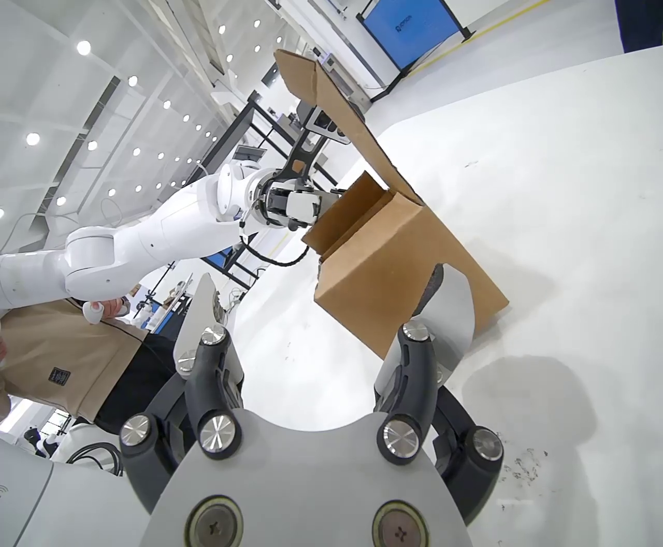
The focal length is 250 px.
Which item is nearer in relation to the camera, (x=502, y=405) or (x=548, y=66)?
(x=502, y=405)

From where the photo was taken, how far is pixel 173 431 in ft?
0.223

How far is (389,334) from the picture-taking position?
158mm

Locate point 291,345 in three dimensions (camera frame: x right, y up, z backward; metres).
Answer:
(-0.025, -0.099, -0.337)

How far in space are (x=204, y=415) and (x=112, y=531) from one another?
386 millimetres

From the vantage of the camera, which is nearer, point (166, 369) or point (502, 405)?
point (502, 405)

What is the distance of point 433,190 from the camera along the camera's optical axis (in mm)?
280

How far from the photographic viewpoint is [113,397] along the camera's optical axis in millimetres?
702

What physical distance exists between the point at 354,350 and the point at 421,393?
0.177m

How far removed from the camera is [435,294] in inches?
3.57

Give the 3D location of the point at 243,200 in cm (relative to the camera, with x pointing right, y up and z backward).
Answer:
(-9.0, 9.7, -33.8)

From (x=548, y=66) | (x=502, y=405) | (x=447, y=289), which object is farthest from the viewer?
(x=548, y=66)

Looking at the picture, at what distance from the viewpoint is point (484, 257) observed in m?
0.179

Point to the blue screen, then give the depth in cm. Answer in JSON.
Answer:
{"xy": [409, 23], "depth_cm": 272.3}

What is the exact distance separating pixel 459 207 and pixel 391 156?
0.255m

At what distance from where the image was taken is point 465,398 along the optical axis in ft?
0.448

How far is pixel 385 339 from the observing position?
16.0 centimetres

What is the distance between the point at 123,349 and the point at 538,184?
0.981 metres
